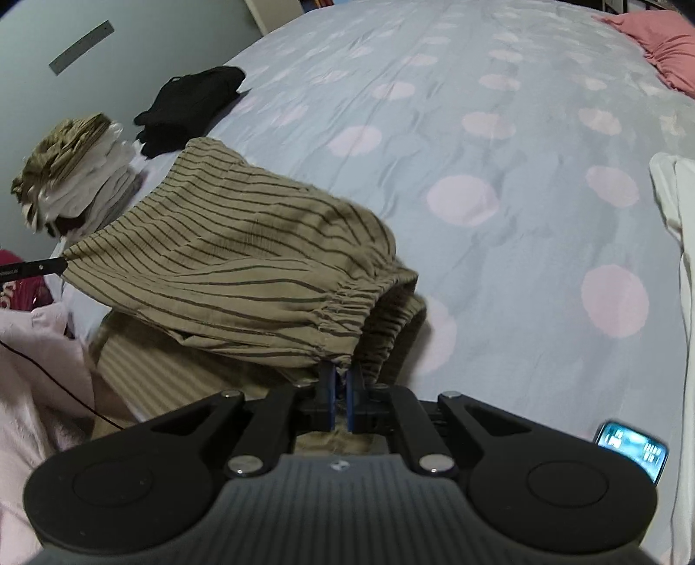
Input: Tell which is farther away: the spot at (530, 185) or the pale blue bed at (500, 131).
(A) the pale blue bed at (500, 131)
(B) the spot at (530, 185)
Output: (A) the pale blue bed at (500, 131)
Input: In this image, which is closer: the spot at (482, 365) or the spot at (536, 110)?
(A) the spot at (482, 365)
(B) the spot at (536, 110)
Output: (A) the spot at (482, 365)
Input: For this image, determine the depth of the spot at (226, 68).
(A) 0.574 m
(B) 0.058 m
(C) 0.125 m
(D) 0.268 m
Output: (A) 0.574 m
Input: Please report how much more distance separates the camera from the spot at (195, 105) than from the spot at (502, 500).
(A) 0.950 m
(B) 0.490 m
Output: (B) 0.490 m
Input: I'd like to know the distance between the spot at (482, 365) and the pale blue bed at (500, 131).
(A) 0.151 m
(B) 0.076 m
(C) 0.301 m
(D) 0.602 m
Output: (C) 0.301 m
Input: Measure the spot at (536, 110) to the spot at (195, 105), straight line.
(A) 0.143 m
(B) 0.613 m
(C) 0.296 m
Output: (B) 0.613 m
Input: Taking depth into account, what's the distance between the spot at (502, 500) and the spot at (445, 260)?
(A) 0.462 m
(B) 0.248 m
Output: (B) 0.248 m
